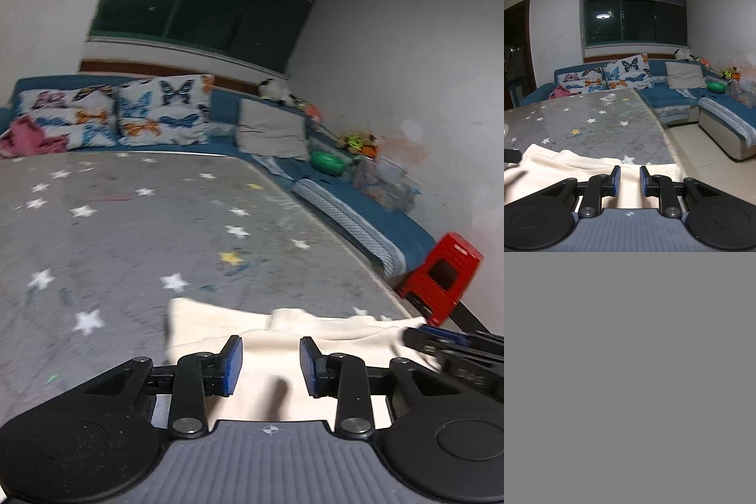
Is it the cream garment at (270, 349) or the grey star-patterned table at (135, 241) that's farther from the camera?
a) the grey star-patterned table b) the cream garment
a

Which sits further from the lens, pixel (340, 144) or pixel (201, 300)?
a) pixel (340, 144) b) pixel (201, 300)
a

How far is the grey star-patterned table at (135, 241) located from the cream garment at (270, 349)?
0.2 meters

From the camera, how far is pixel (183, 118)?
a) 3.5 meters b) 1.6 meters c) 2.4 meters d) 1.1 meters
b

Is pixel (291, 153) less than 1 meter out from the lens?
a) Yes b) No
b

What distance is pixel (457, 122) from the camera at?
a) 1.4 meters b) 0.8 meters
a

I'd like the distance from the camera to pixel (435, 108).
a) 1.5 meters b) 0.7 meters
a

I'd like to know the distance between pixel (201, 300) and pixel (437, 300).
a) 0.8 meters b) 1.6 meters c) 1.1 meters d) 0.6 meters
b

